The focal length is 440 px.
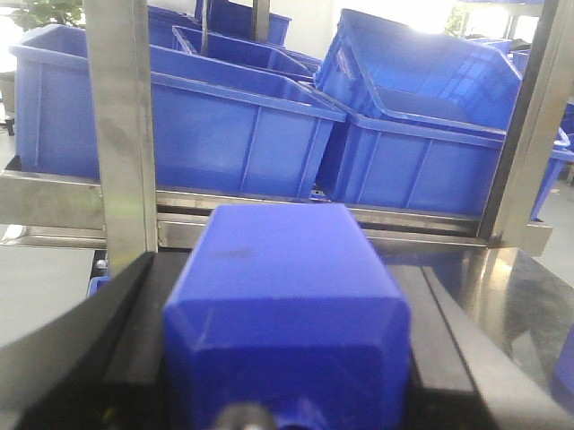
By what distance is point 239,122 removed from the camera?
66.4 centimetres

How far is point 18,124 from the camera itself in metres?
0.581

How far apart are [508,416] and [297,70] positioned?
125.2 cm

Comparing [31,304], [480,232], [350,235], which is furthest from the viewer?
[31,304]

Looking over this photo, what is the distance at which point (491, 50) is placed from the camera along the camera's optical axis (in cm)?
99.1

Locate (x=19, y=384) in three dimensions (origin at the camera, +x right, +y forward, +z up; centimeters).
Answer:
(-3.5, 6.2, -2.6)

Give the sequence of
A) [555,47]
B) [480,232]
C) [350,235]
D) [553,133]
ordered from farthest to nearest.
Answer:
[480,232], [553,133], [555,47], [350,235]

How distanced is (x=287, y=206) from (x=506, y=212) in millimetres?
737

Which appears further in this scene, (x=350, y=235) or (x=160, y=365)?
(x=350, y=235)

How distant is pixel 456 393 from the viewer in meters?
0.071

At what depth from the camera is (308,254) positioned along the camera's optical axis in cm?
9.2

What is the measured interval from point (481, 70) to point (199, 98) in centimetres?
73.4

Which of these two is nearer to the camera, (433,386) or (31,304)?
(433,386)

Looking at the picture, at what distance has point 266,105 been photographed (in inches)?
25.97

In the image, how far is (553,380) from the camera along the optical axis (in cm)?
49.3

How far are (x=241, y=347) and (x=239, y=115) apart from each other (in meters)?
0.607

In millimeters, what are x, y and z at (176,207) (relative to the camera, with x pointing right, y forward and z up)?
(-142, 638, -19)

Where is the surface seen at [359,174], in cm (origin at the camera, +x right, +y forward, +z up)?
(14.0, 73.7, 3.4)

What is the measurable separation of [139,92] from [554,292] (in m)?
0.642

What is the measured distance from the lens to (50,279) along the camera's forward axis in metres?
1.740

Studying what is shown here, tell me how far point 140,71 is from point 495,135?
0.592 metres

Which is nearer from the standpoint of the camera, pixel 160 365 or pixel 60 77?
pixel 160 365

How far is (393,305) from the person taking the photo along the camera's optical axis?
0.238 ft
